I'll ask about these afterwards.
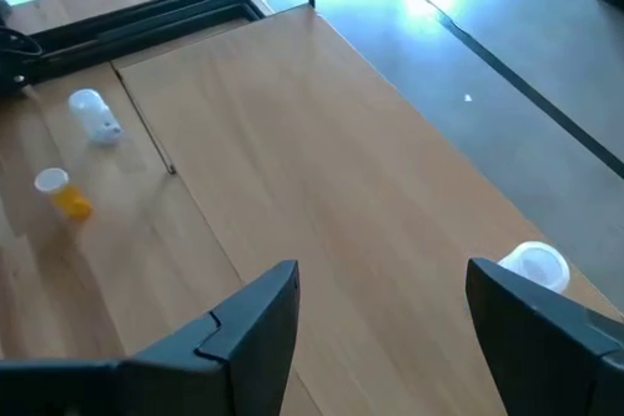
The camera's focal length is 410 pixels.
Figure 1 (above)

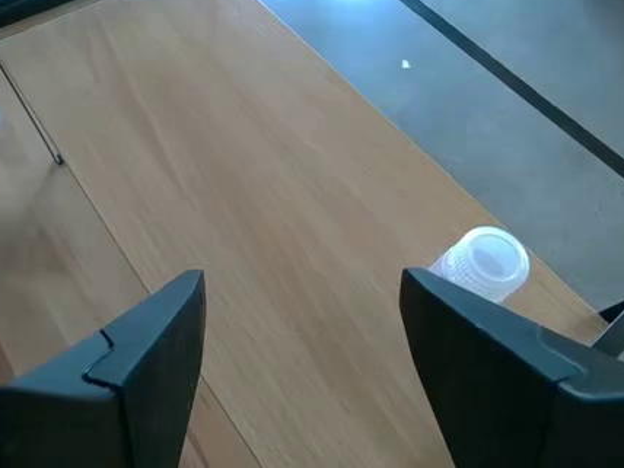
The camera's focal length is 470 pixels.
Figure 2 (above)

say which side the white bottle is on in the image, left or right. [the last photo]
right

